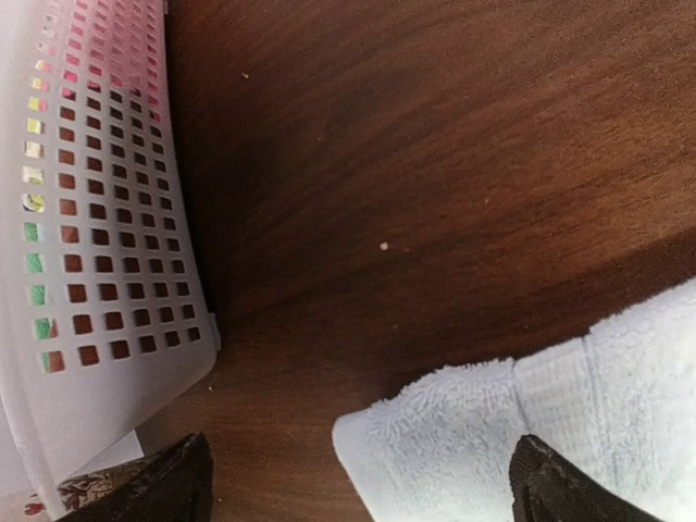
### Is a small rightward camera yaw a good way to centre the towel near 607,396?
Yes

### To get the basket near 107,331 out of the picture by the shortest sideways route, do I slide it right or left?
Left

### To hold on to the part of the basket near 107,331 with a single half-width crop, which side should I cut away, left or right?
Right

